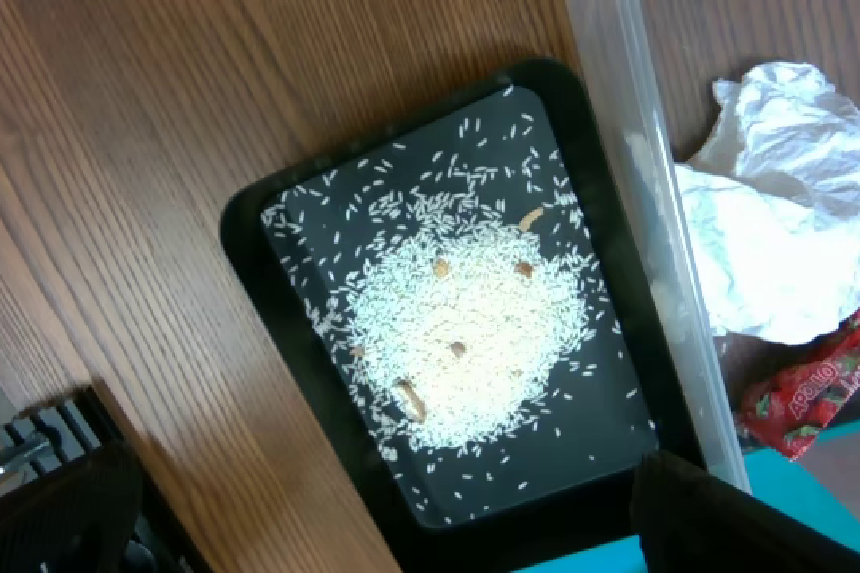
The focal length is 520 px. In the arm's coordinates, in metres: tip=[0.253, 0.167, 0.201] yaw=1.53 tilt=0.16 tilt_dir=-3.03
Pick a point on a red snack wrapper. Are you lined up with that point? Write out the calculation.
Red snack wrapper: pixel (820, 387)
Going straight down, the gripper lands at: (397, 241)
Gap right in the image ≈ 0.222 m
Gap up in the image ≈ -0.066 m
Image right, in the arm's axes = (cos(yaw), sin(yaw)) = (cos(1.53), sin(1.53)) = (0.041, 0.999)
Image up, in the arm's axes = (-sin(yaw), cos(yaw)) = (-0.999, 0.041)
Move = gap right × image right + gap up × image up = 0.222 × (0.041, 0.999) + (-0.066) × (-0.999, 0.041) = (0.075, 0.219) m
Goal = tip + move = (0.253, 0.167) + (0.075, 0.219) = (0.328, 0.386) m
Distance to move = √(0.075² + 0.219²) = 0.231 m
Lined up (within 0.02 m)? 0.231 ≥ 0.02, so no
